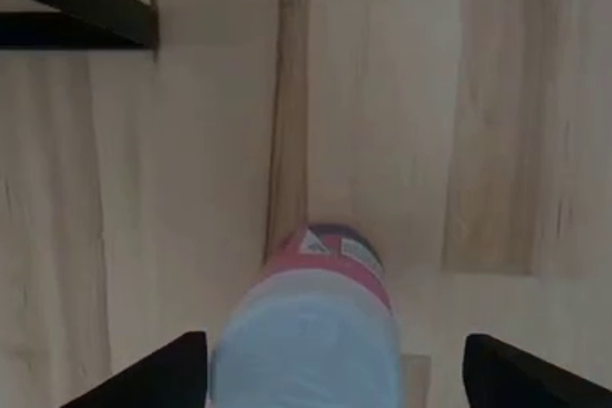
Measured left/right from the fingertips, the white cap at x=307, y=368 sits 0.8 centimetres left.
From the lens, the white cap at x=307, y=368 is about 9.6 centimetres away.
